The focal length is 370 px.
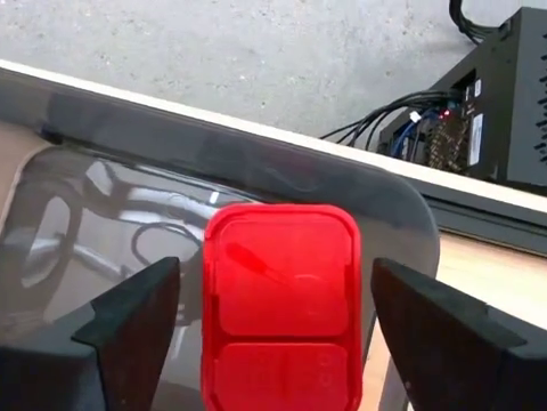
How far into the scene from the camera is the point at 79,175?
0.626 feet

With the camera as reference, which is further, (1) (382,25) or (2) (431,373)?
(1) (382,25)

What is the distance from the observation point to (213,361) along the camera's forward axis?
0.329 feet

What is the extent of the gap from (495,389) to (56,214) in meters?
0.198

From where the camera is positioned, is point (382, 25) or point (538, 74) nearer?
point (538, 74)

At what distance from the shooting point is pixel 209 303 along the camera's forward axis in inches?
4.04

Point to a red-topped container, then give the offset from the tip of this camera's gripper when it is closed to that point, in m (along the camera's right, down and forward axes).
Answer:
[282, 299], offset (0.002, 0.007, -0.006)

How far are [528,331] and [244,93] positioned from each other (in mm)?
1120

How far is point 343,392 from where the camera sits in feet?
0.334

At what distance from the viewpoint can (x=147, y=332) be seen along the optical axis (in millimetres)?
76

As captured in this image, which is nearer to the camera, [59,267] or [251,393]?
[251,393]

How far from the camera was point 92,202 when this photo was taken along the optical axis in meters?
0.190

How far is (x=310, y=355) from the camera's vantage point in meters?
0.102

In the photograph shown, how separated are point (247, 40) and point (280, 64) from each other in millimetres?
128

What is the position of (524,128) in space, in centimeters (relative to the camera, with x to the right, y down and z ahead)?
(36.7, -11.3, 57.1)

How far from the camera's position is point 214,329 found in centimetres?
10.1

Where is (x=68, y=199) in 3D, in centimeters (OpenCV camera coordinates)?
(-11.1, -0.3, 18.9)
